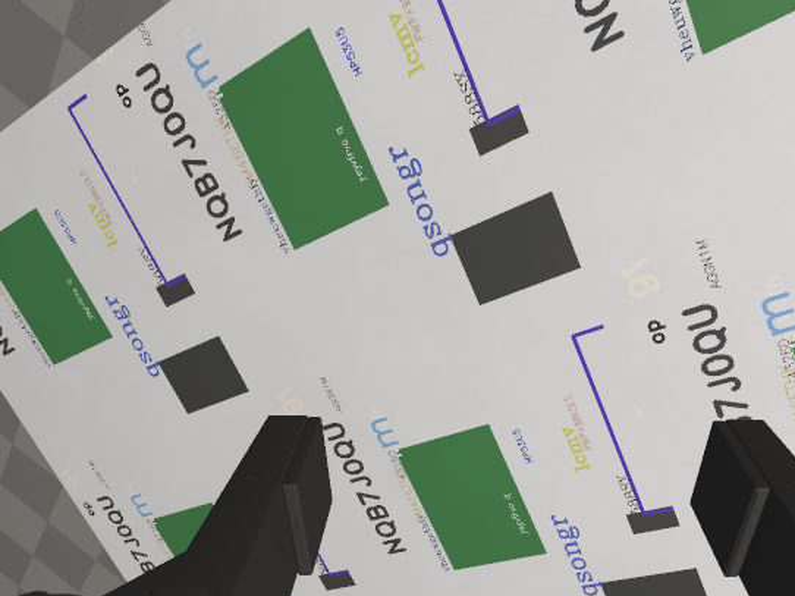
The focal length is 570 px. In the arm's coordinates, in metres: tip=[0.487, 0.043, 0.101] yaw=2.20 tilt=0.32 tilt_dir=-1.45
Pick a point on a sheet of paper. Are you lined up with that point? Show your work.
Sheet of paper: pixel (487, 313)
Where the gripper would land: (545, 381)
Offset right in the picture ~ -0.015 m
Offset up in the picture ~ 0.016 m
Picture right, in the arm's axes = (cos(yaw), sin(yaw)) = (cos(2.20), sin(2.20)) = (-0.589, 0.808)
Picture up, in the arm's axes = (-sin(yaw), cos(yaw)) = (-0.808, -0.589)
Move = offset right * picture right + offset up * picture up = -0.015 * (-0.589, 0.808) + 0.016 * (-0.808, -0.589) = (-0.004, -0.022) m
Goal = tip + move = (0.487, 0.043) + (-0.004, -0.022) = (0.483, 0.021) m
Length of the move = sqrt((-0.004)**2 + (-0.022)**2) = 0.022 m
Lined up (within 0.02 m)? 0.022 >= 0.02, so no
